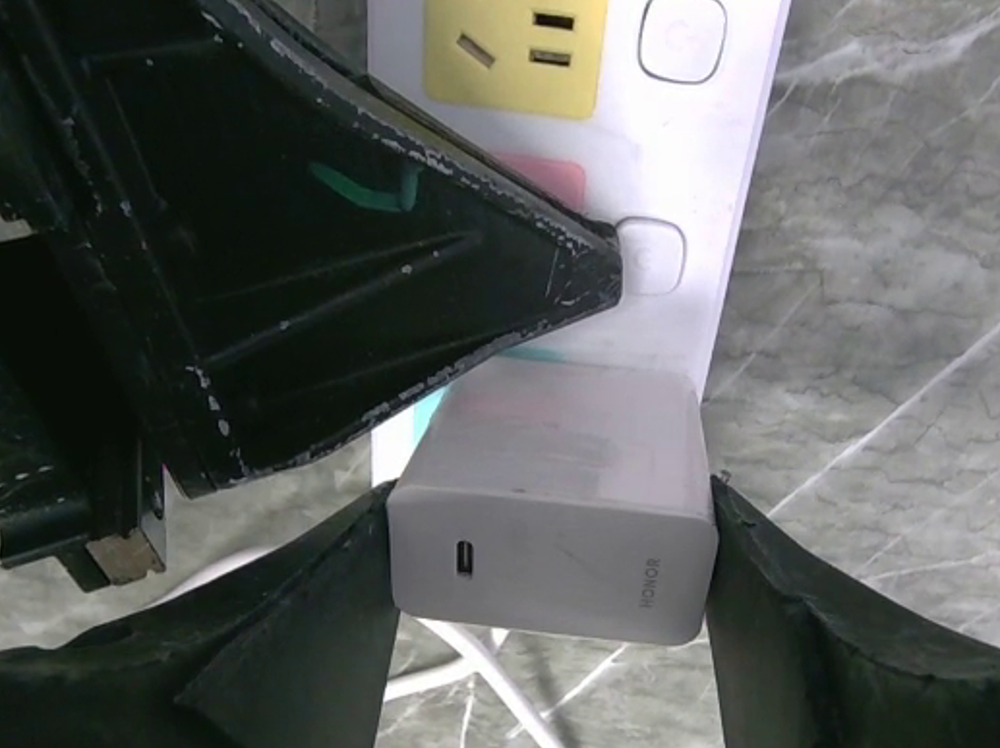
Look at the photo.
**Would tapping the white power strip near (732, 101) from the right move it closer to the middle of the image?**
yes

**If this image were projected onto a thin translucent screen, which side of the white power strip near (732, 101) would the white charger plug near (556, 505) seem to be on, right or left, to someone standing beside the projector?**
left

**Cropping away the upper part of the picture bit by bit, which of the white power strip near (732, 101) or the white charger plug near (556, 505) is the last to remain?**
the white charger plug

